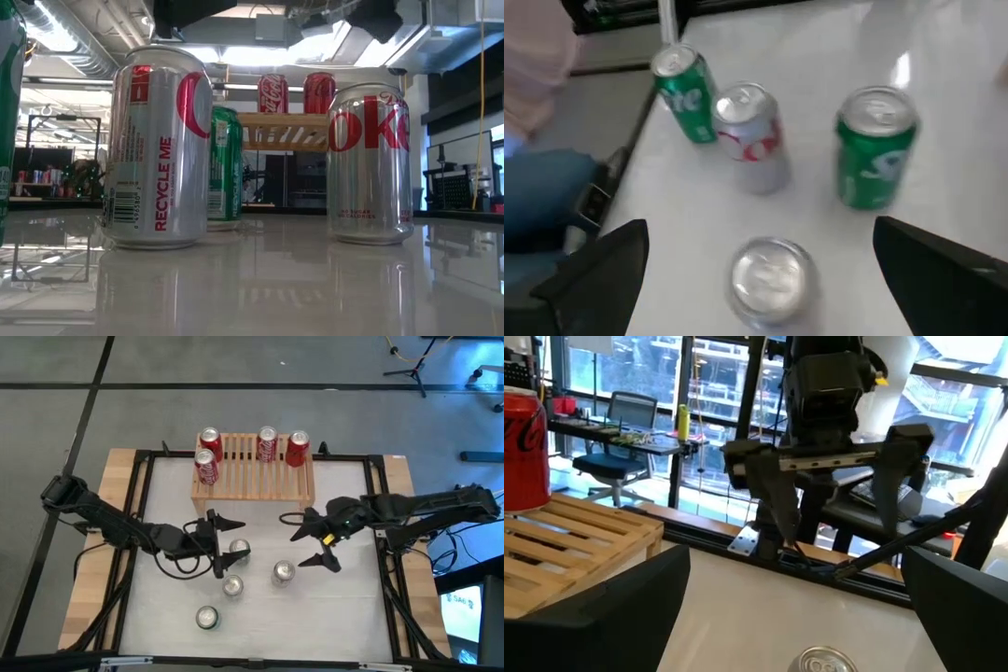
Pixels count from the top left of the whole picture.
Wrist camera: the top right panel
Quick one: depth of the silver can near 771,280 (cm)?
It's about 21.1 centimeters away.

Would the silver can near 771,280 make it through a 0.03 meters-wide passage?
No.

